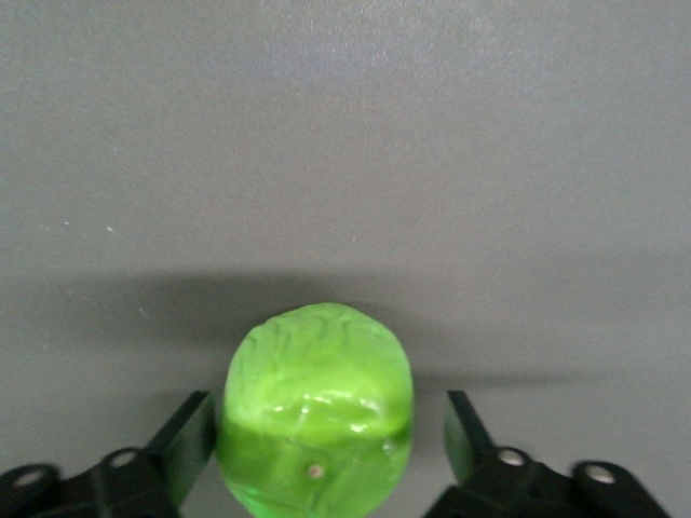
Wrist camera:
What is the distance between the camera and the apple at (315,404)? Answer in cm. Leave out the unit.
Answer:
11.8
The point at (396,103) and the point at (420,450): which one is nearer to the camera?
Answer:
point at (396,103)
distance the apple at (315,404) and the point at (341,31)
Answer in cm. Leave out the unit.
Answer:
13.4
